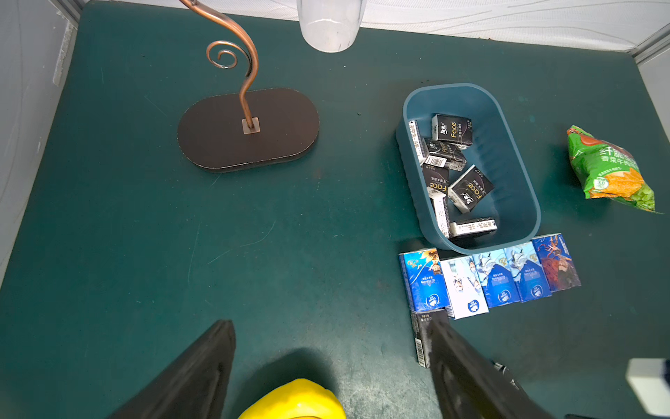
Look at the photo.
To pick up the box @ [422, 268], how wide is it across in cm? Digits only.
5.5
